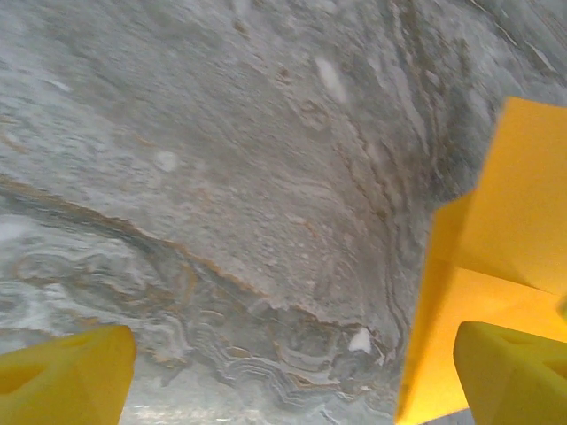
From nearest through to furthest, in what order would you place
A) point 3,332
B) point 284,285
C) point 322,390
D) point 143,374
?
point 3,332 → point 143,374 → point 284,285 → point 322,390

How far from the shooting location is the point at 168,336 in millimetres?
180

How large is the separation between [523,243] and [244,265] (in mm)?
148

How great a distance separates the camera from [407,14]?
0.804 ft

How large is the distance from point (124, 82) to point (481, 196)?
0.623ft

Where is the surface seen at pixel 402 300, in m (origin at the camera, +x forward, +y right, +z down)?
(0.265, 0.088, 0.067)

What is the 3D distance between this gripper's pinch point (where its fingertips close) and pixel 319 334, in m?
0.144

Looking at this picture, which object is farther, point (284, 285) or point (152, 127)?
point (284, 285)

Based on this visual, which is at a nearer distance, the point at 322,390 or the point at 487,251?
the point at 487,251

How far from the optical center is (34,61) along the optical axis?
0.471 ft

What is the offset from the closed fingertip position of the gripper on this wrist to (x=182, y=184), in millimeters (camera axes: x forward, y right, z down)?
(85, -55, -50)

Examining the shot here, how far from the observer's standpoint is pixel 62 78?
5.86 inches

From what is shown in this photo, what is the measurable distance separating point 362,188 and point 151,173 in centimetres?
13.6

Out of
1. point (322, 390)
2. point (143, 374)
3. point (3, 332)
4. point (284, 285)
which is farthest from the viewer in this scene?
point (322, 390)

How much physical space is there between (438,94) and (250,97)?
0.159m

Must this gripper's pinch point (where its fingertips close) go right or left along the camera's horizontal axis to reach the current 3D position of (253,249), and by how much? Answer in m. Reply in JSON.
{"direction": "left", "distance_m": 0.021}

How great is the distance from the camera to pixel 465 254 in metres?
0.181

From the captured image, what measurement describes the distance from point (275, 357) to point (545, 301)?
0.148 meters

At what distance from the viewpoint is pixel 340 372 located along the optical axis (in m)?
0.240

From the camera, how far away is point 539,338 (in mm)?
78

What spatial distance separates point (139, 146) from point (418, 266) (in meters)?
0.216

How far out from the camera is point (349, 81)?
22.5cm

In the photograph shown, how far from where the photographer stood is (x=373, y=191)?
242mm

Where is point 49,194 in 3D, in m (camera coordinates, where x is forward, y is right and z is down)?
(0.150, -0.104, -0.008)

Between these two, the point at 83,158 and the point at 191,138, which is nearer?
the point at 83,158

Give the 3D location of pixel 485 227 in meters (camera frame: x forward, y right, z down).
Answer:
(0.183, 0.104, 0.007)

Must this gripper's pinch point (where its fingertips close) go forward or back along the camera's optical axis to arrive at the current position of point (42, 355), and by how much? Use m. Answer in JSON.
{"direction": "back", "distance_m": 0.020}
